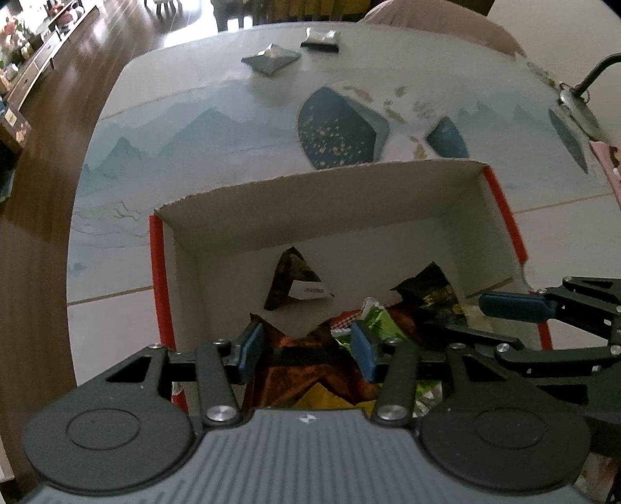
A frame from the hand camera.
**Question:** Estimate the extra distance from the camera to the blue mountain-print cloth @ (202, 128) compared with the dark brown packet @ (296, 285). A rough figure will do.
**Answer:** The difference in camera distance, the blue mountain-print cloth @ (202, 128) minus the dark brown packet @ (296, 285), is 9 cm.

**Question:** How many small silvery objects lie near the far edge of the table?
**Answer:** Two.

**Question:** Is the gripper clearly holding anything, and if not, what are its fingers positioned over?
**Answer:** Not clearly; they are over shiny wrapped items.

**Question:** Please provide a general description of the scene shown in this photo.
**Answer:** A black and grey gripper with blue fingertips reaches into an open white cardboard box with red edges, which contains several shiny wrapped items. The box rests on a pale table surface decorated with blue mountains and geometric shapes. A dark wooden floor is visible to the left of the table.

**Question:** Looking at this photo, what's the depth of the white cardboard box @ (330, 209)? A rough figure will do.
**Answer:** From the lens, the white cardboard box @ (330, 209) is about 24 cm away.

